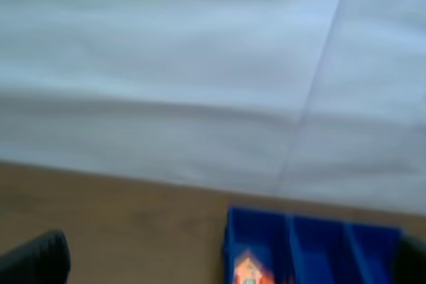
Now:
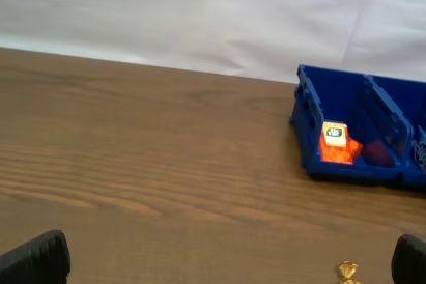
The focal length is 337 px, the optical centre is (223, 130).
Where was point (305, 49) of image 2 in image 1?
[246, 167]
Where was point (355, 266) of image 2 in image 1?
out of view
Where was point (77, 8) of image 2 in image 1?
[32, 124]
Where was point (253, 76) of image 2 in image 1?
[199, 182]
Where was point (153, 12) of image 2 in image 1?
[105, 131]
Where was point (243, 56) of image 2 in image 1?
[189, 168]
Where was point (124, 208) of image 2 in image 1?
out of view
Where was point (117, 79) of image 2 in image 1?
[70, 192]
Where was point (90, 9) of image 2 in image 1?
[45, 126]
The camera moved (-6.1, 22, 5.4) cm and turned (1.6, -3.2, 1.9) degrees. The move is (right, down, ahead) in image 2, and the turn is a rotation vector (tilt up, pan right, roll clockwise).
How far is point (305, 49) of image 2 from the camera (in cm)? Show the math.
Same point in image 1: (246, 167)
Lens distortion: small
Corrected for the turn = (246, 167) rotated by (-1.6, 3.2, -1.9) degrees = (266, 176)
Disparity in y = 176 − 49 = 127 px
Pixels from centre = 176 − 130 = 46 px
Depth = (focal length × move down − pixels from centre × move ahead) ÷ disparity = (337 × 22 − 46 × 5.4) ÷ 127 = (7414 − 248.4) ÷ 127 = 7165.6 ÷ 127 = 56.4 cm
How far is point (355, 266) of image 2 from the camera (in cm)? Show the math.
Same point in image 1: out of view, so can't triangulate
Depth by eye ≈ 29.9 cm
